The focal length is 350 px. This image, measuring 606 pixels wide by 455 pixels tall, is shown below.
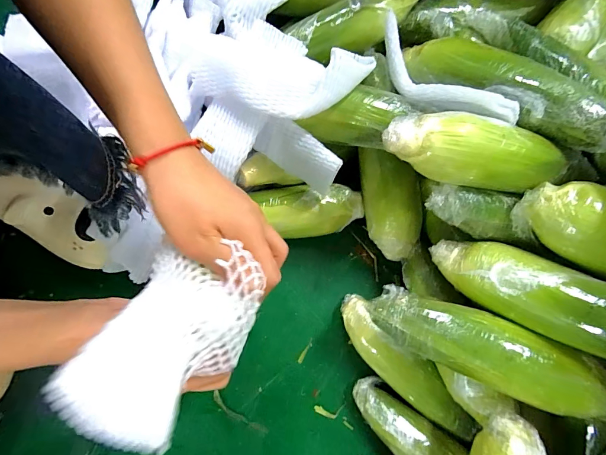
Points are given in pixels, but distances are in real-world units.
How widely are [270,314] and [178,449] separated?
194 mm

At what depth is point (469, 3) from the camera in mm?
438

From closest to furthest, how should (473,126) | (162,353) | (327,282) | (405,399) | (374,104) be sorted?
(162,353) < (473,126) < (374,104) < (405,399) < (327,282)

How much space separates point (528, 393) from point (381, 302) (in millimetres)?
141

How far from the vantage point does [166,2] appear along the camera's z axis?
16.65 inches

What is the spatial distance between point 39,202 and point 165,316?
10.74 inches

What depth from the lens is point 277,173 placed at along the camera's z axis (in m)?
0.430

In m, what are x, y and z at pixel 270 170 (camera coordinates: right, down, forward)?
(-0.040, -0.068, 0.428)

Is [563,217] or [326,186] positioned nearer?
[563,217]

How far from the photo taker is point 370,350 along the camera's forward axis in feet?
1.356

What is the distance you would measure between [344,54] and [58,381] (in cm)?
31.0

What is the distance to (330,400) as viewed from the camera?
43.7 centimetres

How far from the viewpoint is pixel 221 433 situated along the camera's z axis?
0.431 metres

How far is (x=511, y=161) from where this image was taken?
0.985 ft

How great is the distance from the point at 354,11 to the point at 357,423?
18.82 inches

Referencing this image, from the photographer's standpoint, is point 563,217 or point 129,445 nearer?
point 129,445

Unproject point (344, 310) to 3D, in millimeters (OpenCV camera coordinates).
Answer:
(51, 100, 431)

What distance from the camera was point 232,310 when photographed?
0.230m

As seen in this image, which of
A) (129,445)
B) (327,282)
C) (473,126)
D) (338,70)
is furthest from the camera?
(327,282)

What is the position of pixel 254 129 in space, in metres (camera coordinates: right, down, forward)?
(-0.050, -0.102, 0.370)

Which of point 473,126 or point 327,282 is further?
point 327,282

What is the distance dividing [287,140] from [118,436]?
28.9 centimetres

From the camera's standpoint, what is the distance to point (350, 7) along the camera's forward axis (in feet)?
1.296
